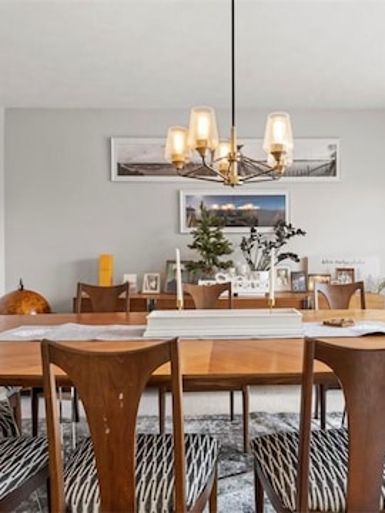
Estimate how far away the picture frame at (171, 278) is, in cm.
408.2
